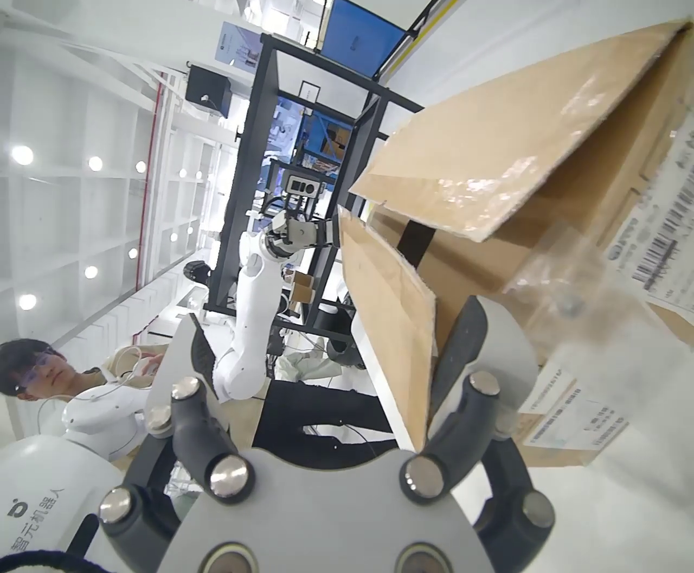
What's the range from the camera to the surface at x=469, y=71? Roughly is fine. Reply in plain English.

It's roughly 5 feet from the lens.

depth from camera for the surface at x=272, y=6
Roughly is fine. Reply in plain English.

The surface at x=272, y=6 sits about 12 feet away.

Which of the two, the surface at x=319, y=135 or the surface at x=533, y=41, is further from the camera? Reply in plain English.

The surface at x=319, y=135 is further away.

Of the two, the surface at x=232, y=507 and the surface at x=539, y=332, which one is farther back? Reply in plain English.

the surface at x=539, y=332

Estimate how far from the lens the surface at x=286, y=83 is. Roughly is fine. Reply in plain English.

About 11 feet.

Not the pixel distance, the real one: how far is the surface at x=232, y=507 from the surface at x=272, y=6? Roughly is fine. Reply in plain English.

Close to 18 feet.

